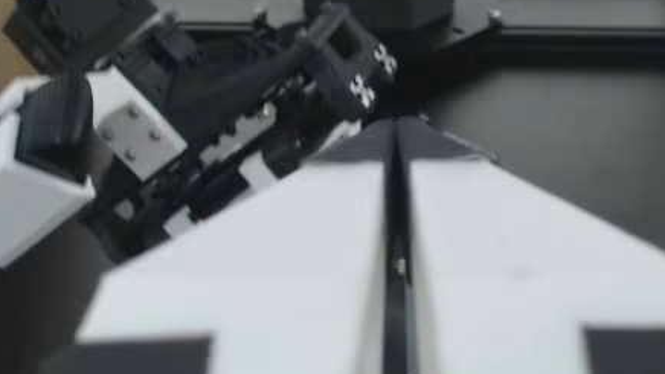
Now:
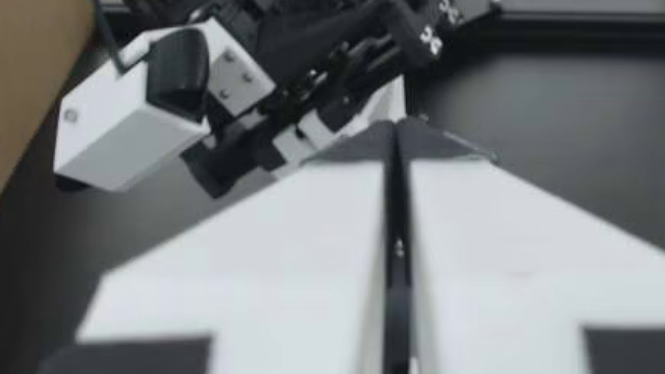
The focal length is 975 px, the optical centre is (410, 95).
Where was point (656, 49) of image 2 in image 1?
[655, 63]
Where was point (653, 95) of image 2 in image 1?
[652, 109]
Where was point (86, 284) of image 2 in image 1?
[88, 299]
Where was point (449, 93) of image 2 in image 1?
[449, 108]
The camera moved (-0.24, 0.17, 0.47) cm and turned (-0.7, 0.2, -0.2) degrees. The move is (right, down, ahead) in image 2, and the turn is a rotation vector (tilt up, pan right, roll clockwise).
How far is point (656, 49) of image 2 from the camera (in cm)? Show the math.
Same point in image 1: (655, 63)
Lens distortion: small
Without the rotation = (655, 63) rotated by (0.7, -0.2, 0.2) degrees = (652, 52)
Shift in x = 652 - 656 = -4 px, too small to triangulate
Depth by eye ≈ 76.4 cm
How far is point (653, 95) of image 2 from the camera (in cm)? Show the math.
Same point in image 1: (652, 109)
Lens distortion: small
Without the rotation = (652, 109) rotated by (0.7, -0.2, 0.2) degrees = (648, 98)
Shift in x = 648 - 653 = -5 px, too small to triangulate
Depth by eye ≈ 70.6 cm
